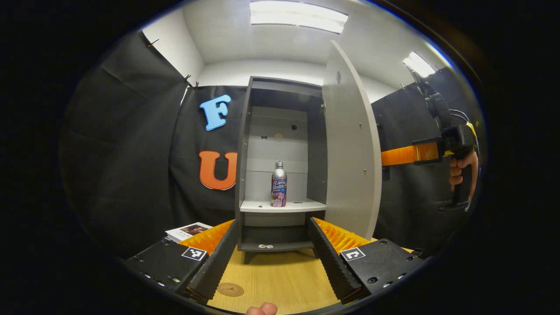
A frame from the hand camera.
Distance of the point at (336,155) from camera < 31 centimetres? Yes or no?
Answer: no
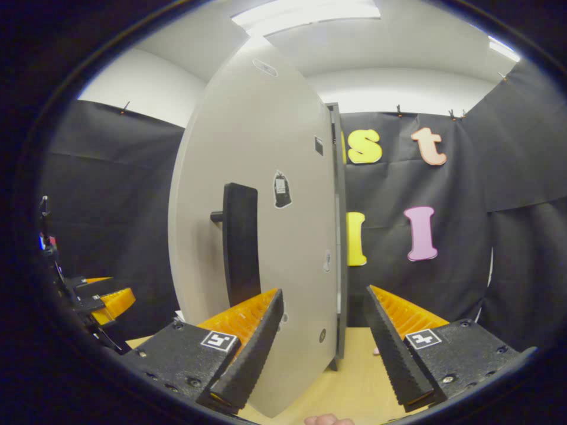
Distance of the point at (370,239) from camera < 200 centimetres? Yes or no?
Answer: yes
